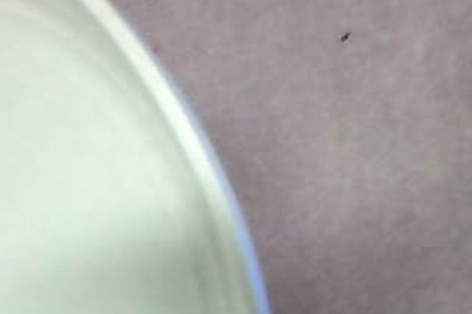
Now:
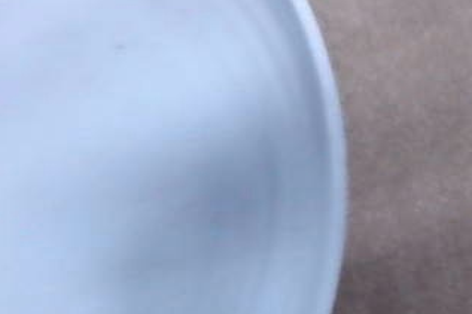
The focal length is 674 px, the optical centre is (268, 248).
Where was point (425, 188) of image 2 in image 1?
out of view
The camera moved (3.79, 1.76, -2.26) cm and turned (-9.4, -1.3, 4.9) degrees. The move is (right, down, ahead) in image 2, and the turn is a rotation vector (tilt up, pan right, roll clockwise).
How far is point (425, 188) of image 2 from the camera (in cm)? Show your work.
Same point in image 1: out of view, so can't triangulate
Depth by eye ≈ 31.6 cm
